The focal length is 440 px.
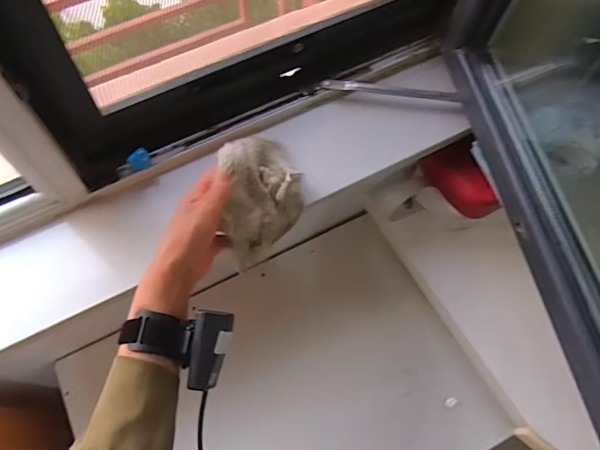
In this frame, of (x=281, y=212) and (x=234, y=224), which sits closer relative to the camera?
(x=234, y=224)

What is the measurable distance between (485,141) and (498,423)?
397 mm

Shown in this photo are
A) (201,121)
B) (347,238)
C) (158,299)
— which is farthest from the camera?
(347,238)

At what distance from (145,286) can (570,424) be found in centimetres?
55.3

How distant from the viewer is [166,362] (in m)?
0.382

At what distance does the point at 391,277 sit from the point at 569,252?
0.271 metres

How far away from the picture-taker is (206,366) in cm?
38.7

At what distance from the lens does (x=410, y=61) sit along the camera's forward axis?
0.663 meters

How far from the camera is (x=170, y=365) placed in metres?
0.384

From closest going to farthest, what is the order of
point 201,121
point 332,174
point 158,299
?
point 158,299
point 201,121
point 332,174

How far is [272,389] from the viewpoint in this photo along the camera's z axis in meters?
0.646

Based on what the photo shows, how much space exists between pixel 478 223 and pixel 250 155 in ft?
1.274

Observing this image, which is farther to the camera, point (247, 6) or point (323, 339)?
point (247, 6)

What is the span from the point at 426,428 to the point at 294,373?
0.201m

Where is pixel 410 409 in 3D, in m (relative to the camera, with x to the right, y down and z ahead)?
(0.156, 0.266, 0.658)

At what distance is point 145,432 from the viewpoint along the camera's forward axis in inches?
13.68

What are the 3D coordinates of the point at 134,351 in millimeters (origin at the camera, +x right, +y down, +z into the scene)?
(-144, 110, 371)

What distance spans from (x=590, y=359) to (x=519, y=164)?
21.0 cm

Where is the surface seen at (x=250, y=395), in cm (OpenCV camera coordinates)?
(-7.4, 24.7, 63.5)

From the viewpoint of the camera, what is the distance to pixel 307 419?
638 millimetres

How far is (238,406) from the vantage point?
0.627 metres

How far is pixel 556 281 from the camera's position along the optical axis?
0.471 meters

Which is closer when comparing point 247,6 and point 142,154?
point 142,154
